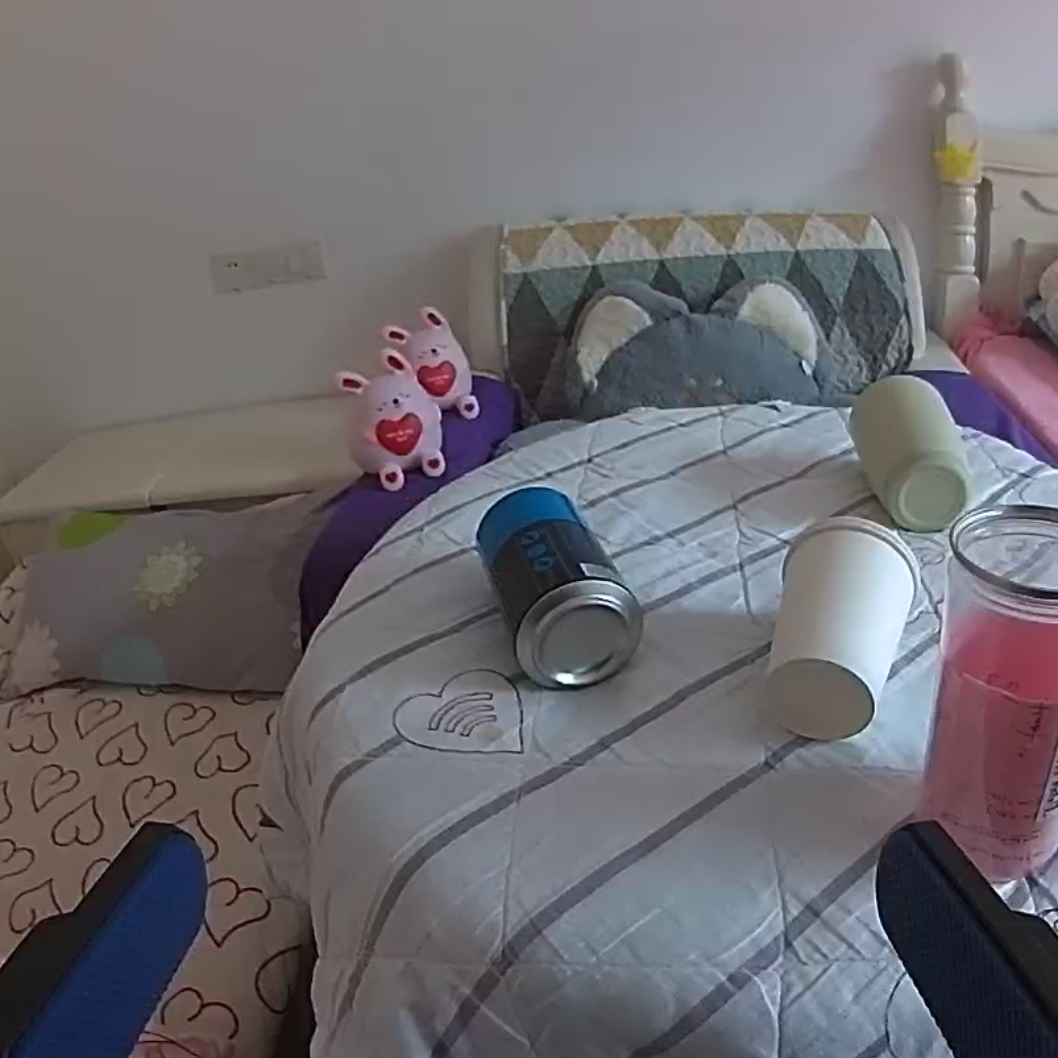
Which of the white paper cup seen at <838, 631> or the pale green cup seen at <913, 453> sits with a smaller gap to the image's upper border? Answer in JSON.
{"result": "the pale green cup"}
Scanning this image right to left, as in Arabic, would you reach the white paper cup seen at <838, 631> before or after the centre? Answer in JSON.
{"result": "before"}
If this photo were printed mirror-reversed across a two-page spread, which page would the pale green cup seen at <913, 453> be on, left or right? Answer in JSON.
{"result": "left"}
